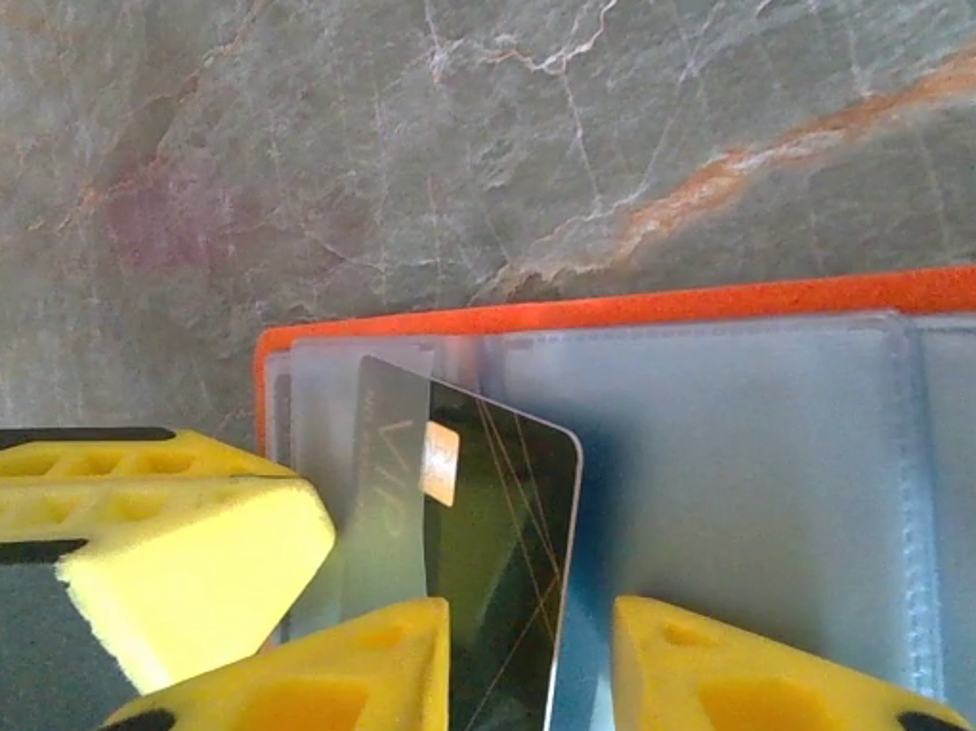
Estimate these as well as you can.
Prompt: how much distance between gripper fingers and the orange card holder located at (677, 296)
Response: About 1.9 inches.

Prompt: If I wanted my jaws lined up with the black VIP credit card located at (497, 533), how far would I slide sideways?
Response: 0.2 inches left.

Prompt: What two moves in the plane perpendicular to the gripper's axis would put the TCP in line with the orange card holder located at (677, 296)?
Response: 0.8 inches right, then 1.4 inches up.

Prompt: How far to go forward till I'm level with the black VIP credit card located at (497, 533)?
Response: About 0.7 inches.

